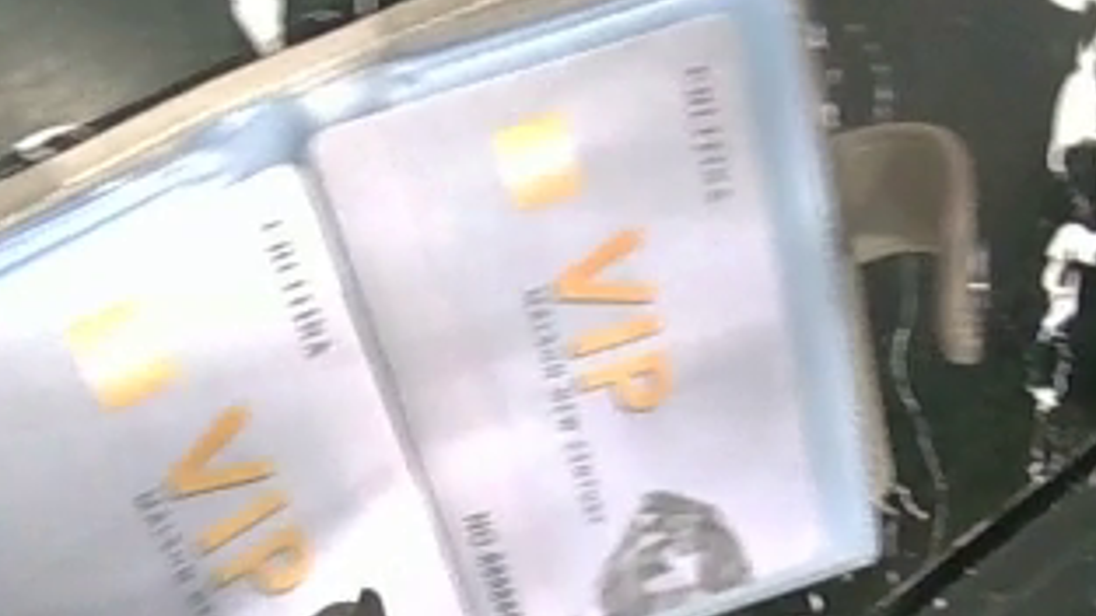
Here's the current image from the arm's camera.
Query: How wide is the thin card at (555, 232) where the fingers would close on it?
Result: Around 0.053 m across.
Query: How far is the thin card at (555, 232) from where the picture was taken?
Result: Roughly 0.173 m.
